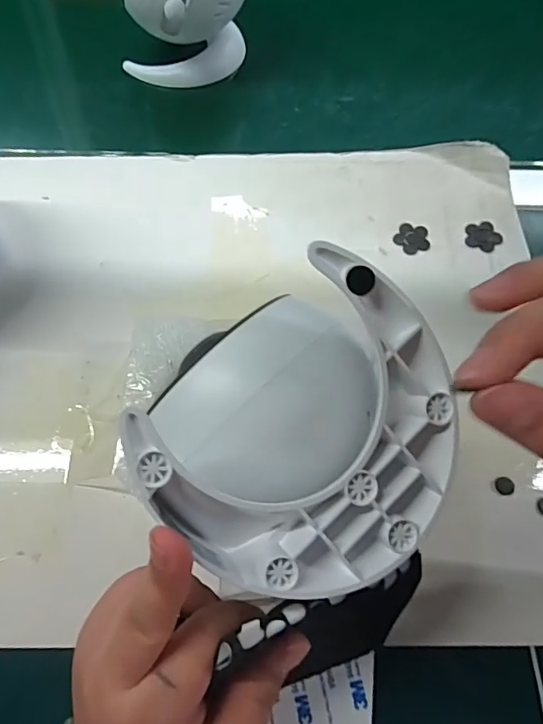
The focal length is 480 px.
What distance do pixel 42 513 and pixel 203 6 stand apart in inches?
15.41

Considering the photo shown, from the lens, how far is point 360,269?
6.89 inches

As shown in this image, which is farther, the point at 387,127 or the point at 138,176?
the point at 387,127

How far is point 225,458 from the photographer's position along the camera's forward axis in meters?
0.180

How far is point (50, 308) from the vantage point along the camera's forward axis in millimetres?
319

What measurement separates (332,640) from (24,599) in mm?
164

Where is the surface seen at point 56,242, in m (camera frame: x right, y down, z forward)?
(-0.164, -0.091, 0.343)

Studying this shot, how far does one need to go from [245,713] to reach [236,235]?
288 mm

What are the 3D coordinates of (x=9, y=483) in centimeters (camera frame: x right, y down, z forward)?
(-15.6, 7.2, 26.8)

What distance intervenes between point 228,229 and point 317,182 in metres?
0.084

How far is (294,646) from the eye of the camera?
0.620ft

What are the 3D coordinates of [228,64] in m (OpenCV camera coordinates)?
(-0.043, -0.283, 0.444)

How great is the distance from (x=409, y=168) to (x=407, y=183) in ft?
0.051

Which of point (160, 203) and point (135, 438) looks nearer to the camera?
point (135, 438)

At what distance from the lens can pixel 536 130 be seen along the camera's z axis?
0.445 m

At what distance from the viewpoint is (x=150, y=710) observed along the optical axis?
162mm

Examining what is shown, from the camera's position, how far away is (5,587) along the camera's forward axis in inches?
9.82

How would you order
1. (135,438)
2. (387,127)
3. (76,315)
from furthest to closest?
1. (387,127)
2. (76,315)
3. (135,438)

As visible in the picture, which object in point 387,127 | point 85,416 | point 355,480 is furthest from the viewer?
point 387,127

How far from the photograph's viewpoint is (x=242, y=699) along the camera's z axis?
0.607 ft

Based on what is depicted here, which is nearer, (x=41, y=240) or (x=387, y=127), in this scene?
(x=41, y=240)

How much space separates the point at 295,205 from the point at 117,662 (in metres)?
0.319

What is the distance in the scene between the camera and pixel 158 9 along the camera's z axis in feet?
1.196
